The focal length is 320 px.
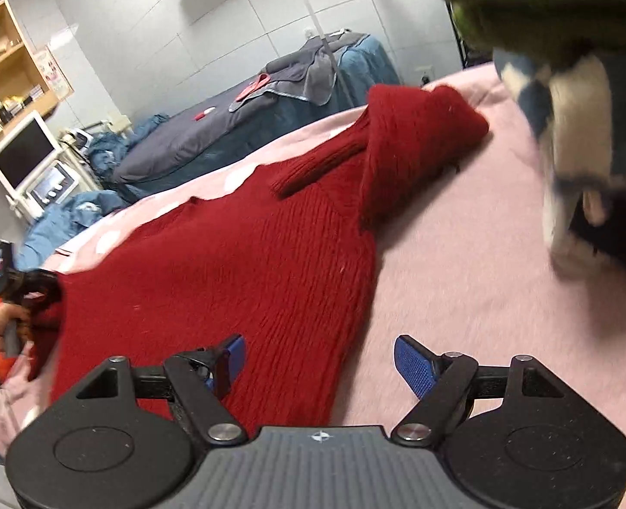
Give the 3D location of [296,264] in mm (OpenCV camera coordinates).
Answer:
(-13, 7, 245)

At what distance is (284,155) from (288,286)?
0.31 metres

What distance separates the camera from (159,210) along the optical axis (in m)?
0.61

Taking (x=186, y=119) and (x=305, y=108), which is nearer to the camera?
(x=305, y=108)

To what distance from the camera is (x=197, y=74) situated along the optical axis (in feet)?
5.37

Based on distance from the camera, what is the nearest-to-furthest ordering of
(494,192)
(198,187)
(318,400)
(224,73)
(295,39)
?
(318,400) → (494,192) → (198,187) → (295,39) → (224,73)

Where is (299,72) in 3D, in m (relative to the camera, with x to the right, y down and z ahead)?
(-0.041, -0.513, 0.802)

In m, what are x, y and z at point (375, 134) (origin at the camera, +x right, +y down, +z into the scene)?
(0.046, -0.090, 0.224)

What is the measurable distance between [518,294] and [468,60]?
2.920ft

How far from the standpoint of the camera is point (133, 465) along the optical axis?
0.04 meters

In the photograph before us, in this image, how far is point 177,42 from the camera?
1.49 meters

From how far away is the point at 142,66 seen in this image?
5.578ft

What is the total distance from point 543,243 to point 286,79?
0.83m

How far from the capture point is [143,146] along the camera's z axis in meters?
1.57

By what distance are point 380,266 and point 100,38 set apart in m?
2.67

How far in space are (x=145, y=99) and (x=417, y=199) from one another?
94.71 inches

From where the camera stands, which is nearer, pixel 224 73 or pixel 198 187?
pixel 198 187

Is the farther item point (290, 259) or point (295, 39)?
point (295, 39)

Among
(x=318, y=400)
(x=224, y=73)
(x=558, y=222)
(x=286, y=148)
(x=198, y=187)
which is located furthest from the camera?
(x=224, y=73)

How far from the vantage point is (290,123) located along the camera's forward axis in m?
0.88

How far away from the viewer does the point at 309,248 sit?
247mm

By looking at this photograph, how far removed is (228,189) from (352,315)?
0.38 m

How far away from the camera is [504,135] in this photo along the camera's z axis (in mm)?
251
